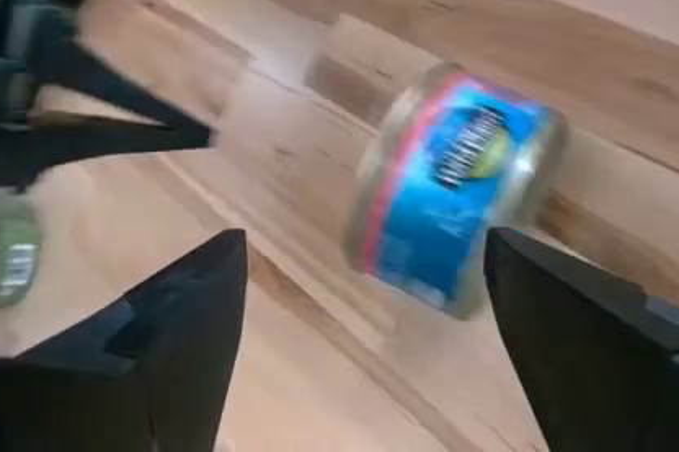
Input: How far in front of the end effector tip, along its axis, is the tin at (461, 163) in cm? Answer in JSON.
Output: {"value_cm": 5.3}
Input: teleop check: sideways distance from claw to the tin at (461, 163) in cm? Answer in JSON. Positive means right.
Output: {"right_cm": 3.1}
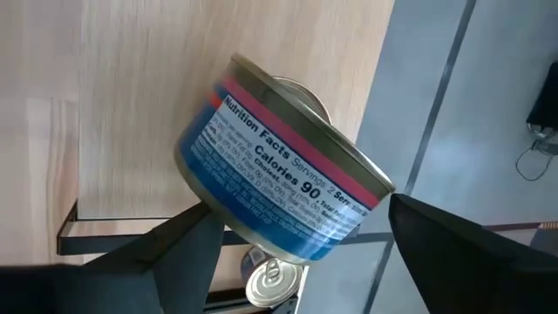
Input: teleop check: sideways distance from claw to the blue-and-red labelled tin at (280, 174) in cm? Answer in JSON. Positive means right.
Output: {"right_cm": -1.2}
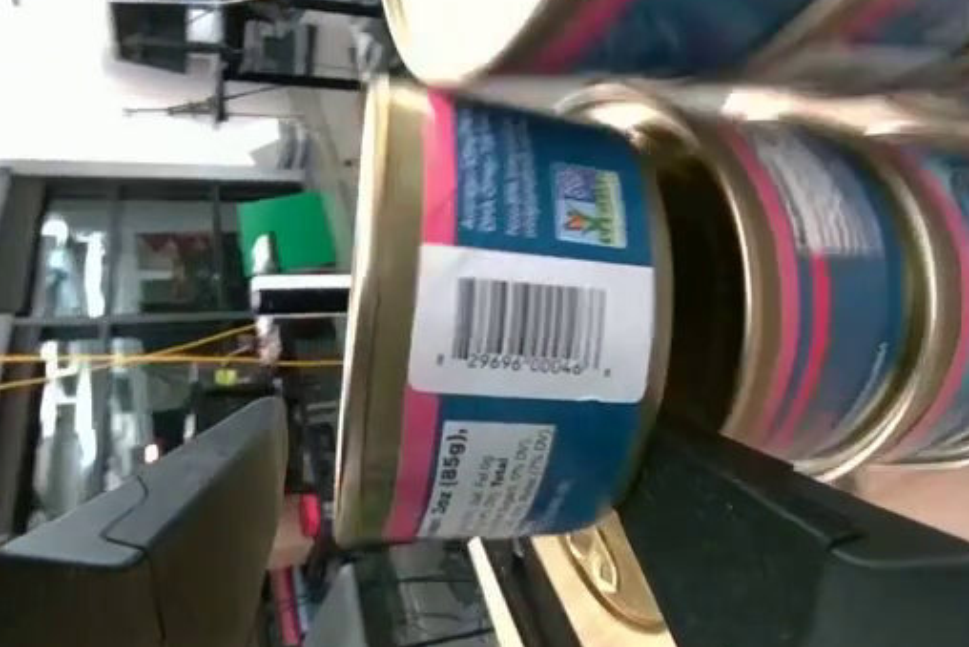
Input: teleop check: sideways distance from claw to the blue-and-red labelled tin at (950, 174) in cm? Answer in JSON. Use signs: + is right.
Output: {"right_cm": 9.4}
